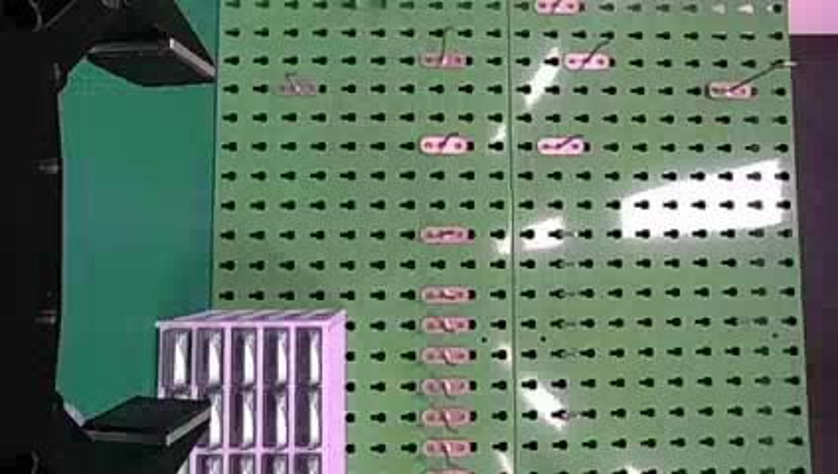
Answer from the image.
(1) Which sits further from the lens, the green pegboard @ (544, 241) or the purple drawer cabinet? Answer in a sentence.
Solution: Of the purple drawer cabinet and the green pegboard @ (544, 241), the camera is farther from the green pegboard.
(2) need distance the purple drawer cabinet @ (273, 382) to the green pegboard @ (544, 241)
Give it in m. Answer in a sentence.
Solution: The Euclidean distance from the purple drawer cabinet @ (273, 382) to the green pegboard @ (544, 241) measures 0.465 m.
